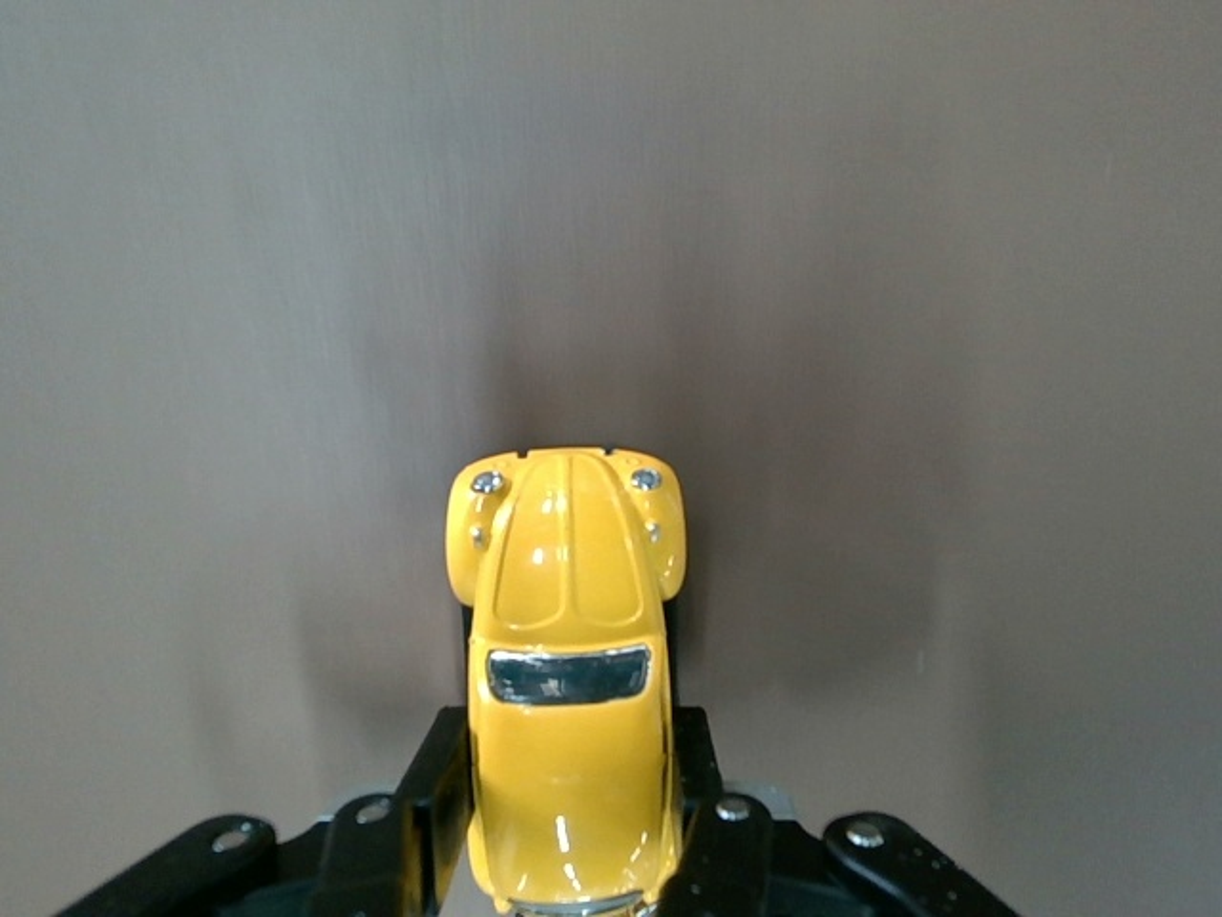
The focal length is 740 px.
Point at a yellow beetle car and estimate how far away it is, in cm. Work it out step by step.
Location: (566, 543)
Endpoints: (468, 682), (669, 682)
Size in pixels = 669 − 468 = 201 px
Real size ≈ 3.6 cm
Distance = focal length × real size ÷ size in pixels = 740 × 3.6 ÷ 201 = 13.3 cm
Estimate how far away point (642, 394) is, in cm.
15.7
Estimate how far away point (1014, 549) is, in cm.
17.2
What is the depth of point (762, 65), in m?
0.148
